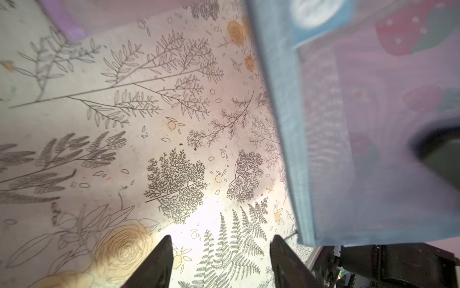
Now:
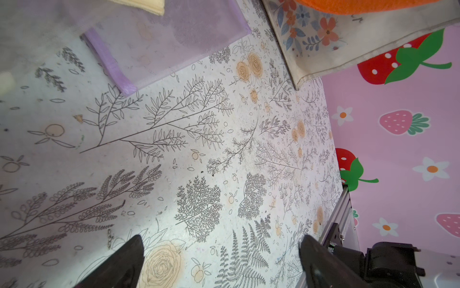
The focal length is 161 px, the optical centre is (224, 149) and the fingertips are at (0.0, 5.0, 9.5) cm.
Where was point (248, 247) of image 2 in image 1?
[240, 232]
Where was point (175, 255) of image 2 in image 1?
[145, 236]
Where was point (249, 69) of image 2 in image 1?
[244, 31]
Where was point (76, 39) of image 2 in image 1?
out of view
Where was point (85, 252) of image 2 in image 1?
[20, 227]
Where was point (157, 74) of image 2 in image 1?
[115, 19]
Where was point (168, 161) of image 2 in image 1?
[135, 128]
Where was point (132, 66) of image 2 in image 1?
[83, 7]
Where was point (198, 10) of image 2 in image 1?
out of view
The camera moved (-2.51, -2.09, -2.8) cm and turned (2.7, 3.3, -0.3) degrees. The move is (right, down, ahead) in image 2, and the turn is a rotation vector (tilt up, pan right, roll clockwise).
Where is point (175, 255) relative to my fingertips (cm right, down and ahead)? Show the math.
In image 1: (145, 236)
Lens distortion: small
With the camera's turn undone = (145, 236) rotated by (-2.7, -3.3, 0.3) degrees = (130, 249)
Parallax in x = 130 - 175 = -45 px
Pixels from centre = 130 - 224 = -94 px
Depth = (focal length * move right - pixels from centre * move ahead) / parallax = (161 * (-2.51) - (-94) * (-2.8)) / (-45) = (-404.11 - 263.2) / (-45) = -667.31 / (-45) = 14.8 cm
Right of the camera ~ -4.5 cm
Down from the camera ~ 9.1 cm
Offset = (right, down, depth) - fingertips = (-4.5, 9.1, 14.8) - (0.0, 5.0, 9.5) = (-4.5, 4.1, 5.3) cm
Between the fingers? no
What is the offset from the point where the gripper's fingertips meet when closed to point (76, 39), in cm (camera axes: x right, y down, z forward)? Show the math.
In image 1: out of view, so can't triangulate
Depth ~ 11.8 cm
Right of the camera ~ -10.9 cm
Down from the camera ~ -7.5 cm
Offset = (right, down, depth) - fingertips = (-10.9, -7.5, 11.8) - (0.0, 5.0, 9.5) = (-10.9, -12.5, 2.3) cm
Between the fingers? no
